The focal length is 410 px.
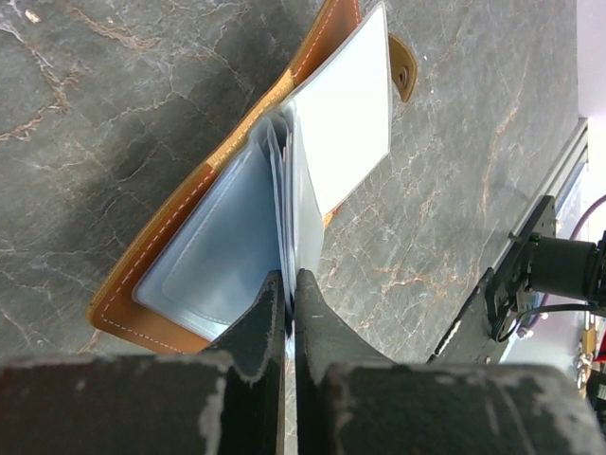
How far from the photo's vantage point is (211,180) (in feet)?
0.43

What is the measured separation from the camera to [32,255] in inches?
5.04

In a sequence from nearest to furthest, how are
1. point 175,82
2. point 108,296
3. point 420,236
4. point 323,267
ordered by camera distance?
point 108,296
point 175,82
point 323,267
point 420,236

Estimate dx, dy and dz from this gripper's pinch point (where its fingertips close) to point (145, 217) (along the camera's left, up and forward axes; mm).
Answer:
(55, 23, 4)

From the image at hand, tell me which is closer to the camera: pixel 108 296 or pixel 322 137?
pixel 108 296

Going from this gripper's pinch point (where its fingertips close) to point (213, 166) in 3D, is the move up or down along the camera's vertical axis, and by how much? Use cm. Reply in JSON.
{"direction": "up", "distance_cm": 3.9}

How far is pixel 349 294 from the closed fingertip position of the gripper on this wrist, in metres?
0.11

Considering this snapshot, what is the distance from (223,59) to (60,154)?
0.08 metres

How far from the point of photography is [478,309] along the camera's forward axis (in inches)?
15.74

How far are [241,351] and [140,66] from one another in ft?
0.38

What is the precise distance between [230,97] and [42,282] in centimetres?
10.1

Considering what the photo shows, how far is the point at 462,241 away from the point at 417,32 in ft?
0.58

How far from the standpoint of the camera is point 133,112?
0.14 meters

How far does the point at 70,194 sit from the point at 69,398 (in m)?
0.12

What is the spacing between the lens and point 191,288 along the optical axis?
139 mm

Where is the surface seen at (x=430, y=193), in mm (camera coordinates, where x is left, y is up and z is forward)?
(-95, 25, 306)

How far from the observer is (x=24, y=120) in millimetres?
122

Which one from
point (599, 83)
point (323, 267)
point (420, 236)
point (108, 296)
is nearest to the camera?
point (108, 296)

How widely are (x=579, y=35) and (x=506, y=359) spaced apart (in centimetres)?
44.5

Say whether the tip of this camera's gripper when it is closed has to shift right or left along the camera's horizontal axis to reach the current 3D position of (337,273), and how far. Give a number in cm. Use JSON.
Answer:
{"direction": "right", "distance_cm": 2.4}

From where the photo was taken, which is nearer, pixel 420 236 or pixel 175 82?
pixel 175 82

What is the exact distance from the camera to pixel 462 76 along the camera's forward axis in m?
0.32

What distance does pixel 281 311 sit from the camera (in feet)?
0.34

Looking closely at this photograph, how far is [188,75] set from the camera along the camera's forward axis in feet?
0.52

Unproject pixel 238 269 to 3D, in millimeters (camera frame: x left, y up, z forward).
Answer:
(23, -15, 145)

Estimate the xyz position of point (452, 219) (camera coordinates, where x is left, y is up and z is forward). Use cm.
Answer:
(-12.2, 0.7, 33.7)

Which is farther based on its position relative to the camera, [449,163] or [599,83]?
[599,83]
